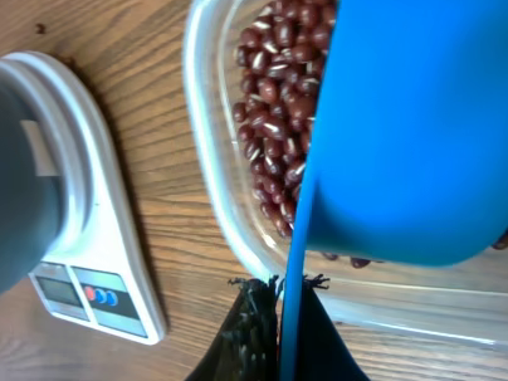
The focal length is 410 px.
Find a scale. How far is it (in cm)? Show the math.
Location: (92, 281)
Edges: (23, 51), (108, 333)
Apparent size = sqrt((108 - 23)^2 + (333 - 51)^2) = 295 px
Physical size: about 21.7 cm
Depth = focal length * physical size / apparent size = 410 * 21.7 / 295 = 30.2 cm
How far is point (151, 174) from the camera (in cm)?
26.6
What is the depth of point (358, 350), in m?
0.212
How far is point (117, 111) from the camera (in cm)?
26.9
